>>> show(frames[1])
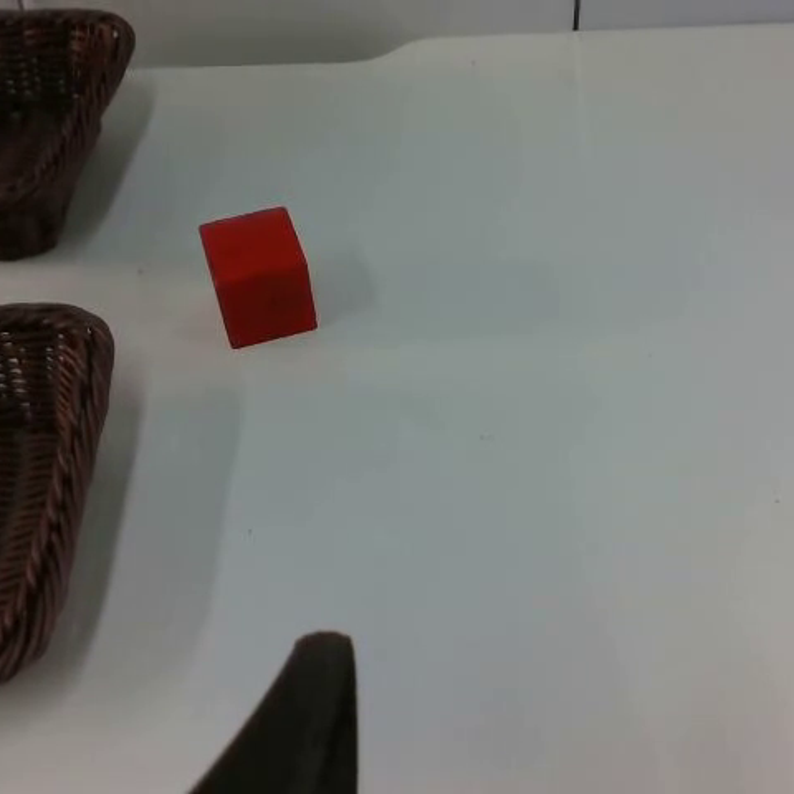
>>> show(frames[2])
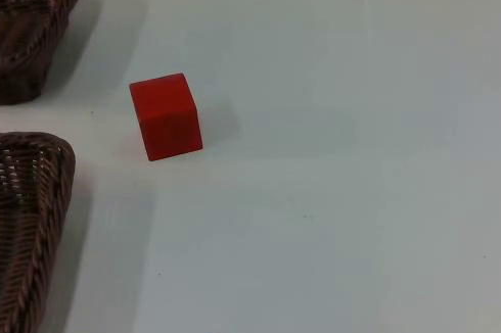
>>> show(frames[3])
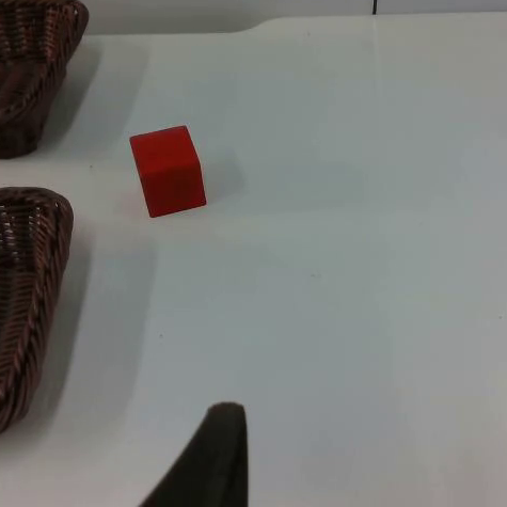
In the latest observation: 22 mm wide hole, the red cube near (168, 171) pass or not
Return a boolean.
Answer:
false
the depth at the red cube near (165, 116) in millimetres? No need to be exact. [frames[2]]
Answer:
511 mm
